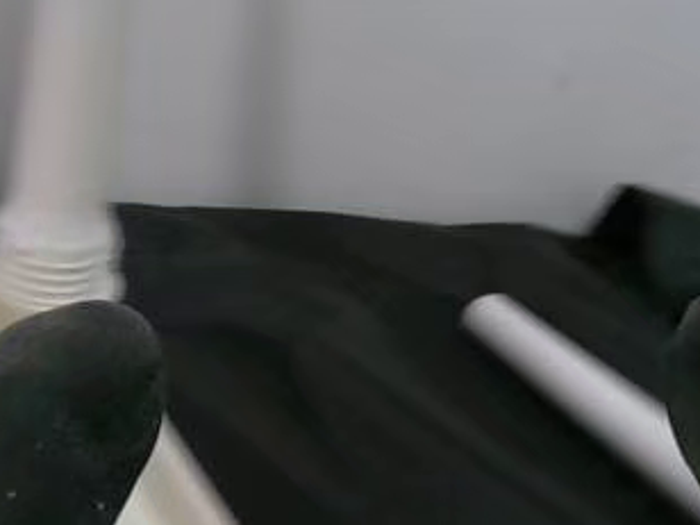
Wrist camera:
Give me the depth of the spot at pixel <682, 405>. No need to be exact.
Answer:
about 95 millimeters
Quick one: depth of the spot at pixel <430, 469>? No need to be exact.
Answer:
about 368 millimeters
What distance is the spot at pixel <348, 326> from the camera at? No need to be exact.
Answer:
about 462 millimeters
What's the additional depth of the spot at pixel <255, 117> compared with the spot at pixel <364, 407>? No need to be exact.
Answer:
about 160 millimeters
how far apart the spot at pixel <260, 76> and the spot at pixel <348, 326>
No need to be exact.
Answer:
about 171 millimeters
